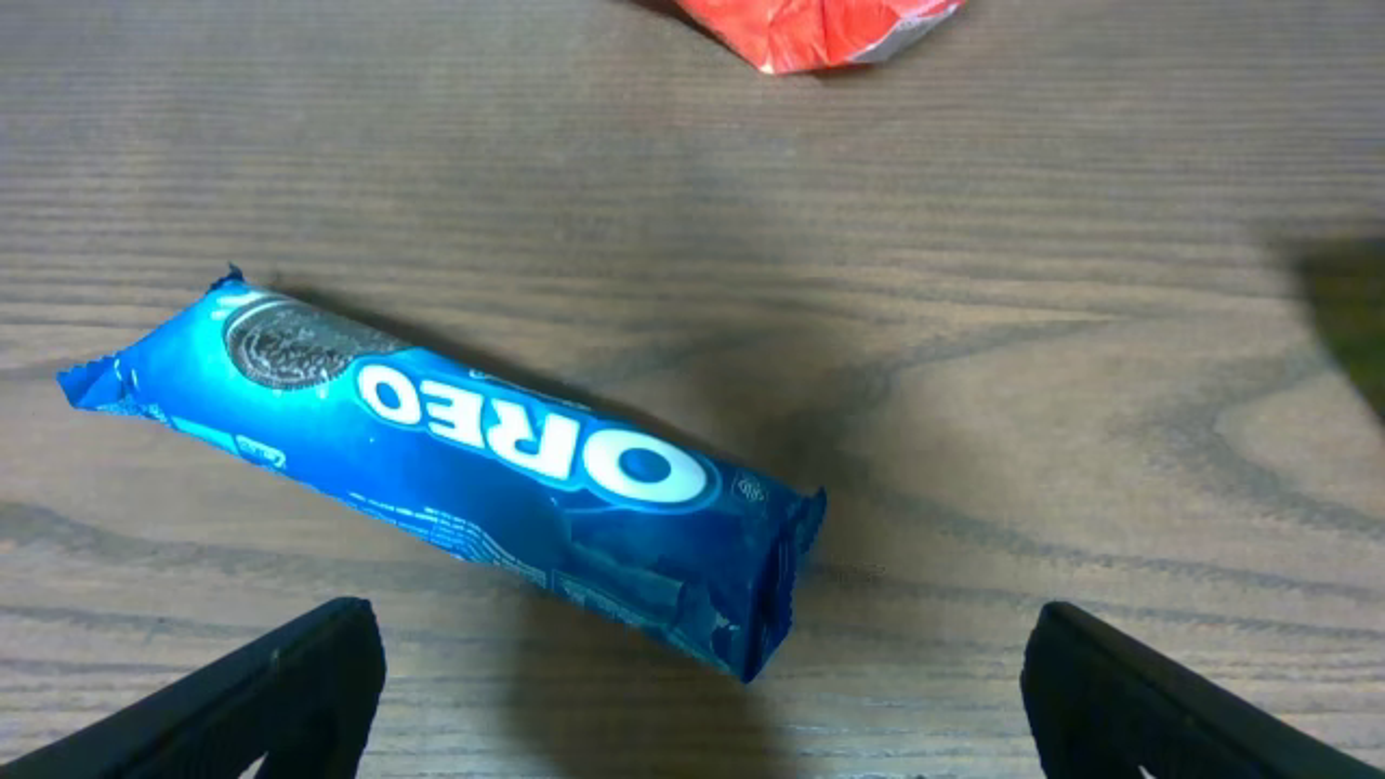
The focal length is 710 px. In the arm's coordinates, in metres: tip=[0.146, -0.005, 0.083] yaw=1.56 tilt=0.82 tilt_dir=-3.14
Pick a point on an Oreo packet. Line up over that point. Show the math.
Oreo packet: pixel (522, 479)
Spot straight below the gripper: (695, 645)
Error right in the picture ≈ -0.039 m
Error up in the picture ≈ 0.036 m
Picture right, in the arm's axes = (cos(yaw), sin(yaw)) = (cos(1.56), sin(1.56)) = (0.011, 1.000)
Picture up, in the arm's axes = (-sin(yaw), cos(yaw)) = (-1.000, 0.011)
Move = error right × picture right + error up × picture up = -0.039 × (0.011, 1.000) + 0.036 × (-1.000, 0.011) = (-0.036, -0.039) m
New position = tip + move = (0.146, -0.005) + (-0.036, -0.039) = (0.110, -0.044) m
Length of the move = √((-0.036)² + (-0.039)²) = 0.053 m
Lined up before the move (within 0.02 m)? 0.053 ≥ 0.02, so no
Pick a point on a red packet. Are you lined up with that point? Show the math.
Red packet: pixel (829, 46)
Spot straight below the gripper: (695, 645)
Error right in the picture ≈ 0.042 m
Error up in the picture ≈ 0.187 m
Picture right, in the arm's axes = (cos(yaw), sin(yaw)) = (cos(1.56), sin(1.56)) = (0.011, 1.000)
Picture up, in the arm's axes = (-sin(yaw), cos(yaw)) = (-1.000, 0.011)
Move = error right × picture right + error up × picture up = 0.042 × (0.011, 1.000) + 0.187 × (-1.000, 0.011) = (-0.187, 0.044) m
New position = tip + move = (0.146, -0.005) + (-0.187, 0.044) = (-0.041, 0.039) m
Length of the move = √((-0.187)² + 0.044²) = 0.192 m
Lined up (within 0.02 m)? 0.192 ≥ 0.02, so no
